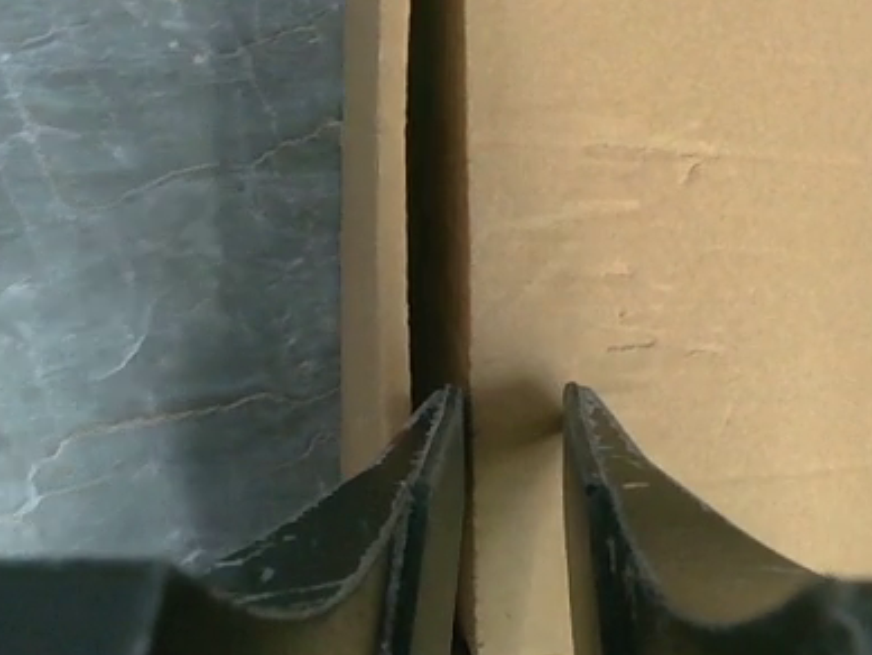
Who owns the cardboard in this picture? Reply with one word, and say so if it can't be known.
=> Unknown
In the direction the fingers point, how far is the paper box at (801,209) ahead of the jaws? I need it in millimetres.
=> 44
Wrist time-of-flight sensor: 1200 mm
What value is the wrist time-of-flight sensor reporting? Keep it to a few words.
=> 1200 mm
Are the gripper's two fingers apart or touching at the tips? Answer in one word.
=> Apart
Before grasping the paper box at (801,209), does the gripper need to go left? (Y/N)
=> N
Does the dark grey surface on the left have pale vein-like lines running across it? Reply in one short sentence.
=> Yes, pale veins run across the grey surface.
